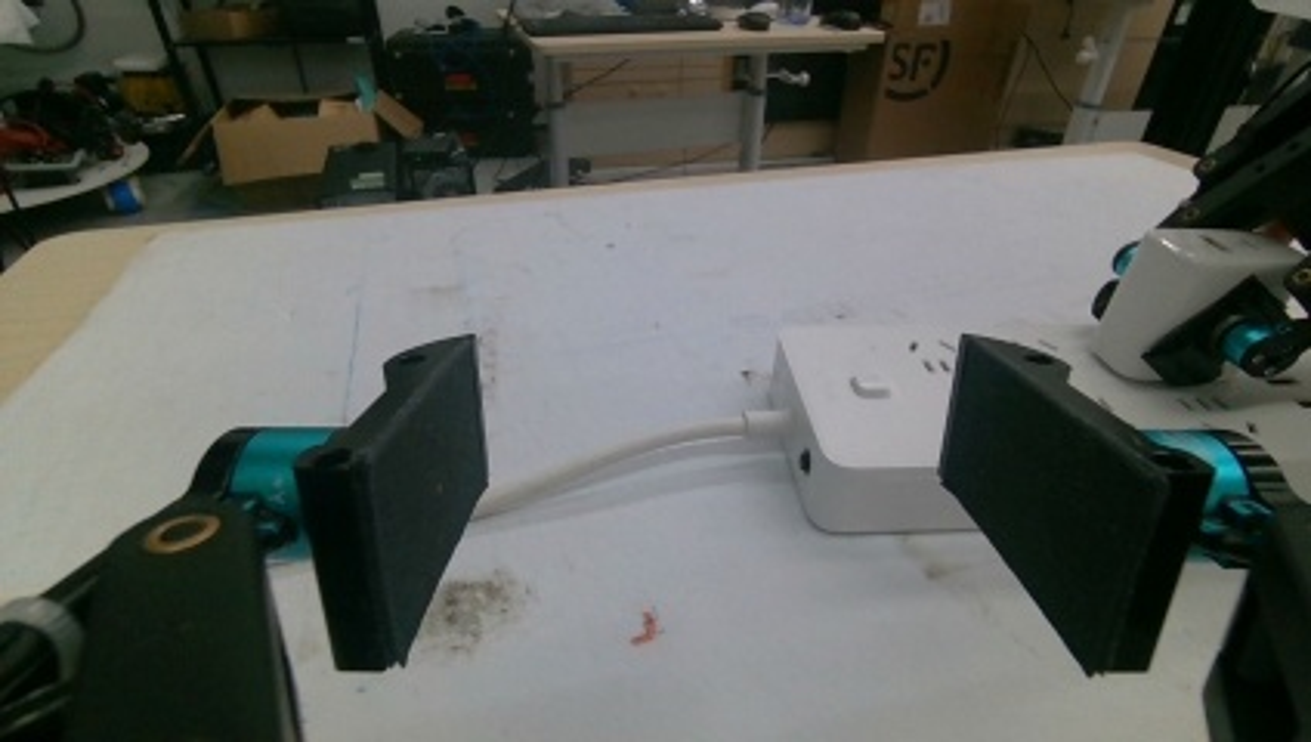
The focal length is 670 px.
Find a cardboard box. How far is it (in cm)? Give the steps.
Position in the image: (926, 85)
Endpoints: (848, 80), (1006, 80)
Size in pixels = 1006 − 848 = 158 px
True size ≈ 59.3 cm
Depth = focal length × true size / size in pixels = 670 × 59.3 / 158 = 251.5 cm
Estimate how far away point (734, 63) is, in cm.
231.6
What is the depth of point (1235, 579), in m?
0.210
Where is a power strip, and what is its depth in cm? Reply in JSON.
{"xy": [861, 378], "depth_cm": 24.3}
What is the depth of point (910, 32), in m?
2.344
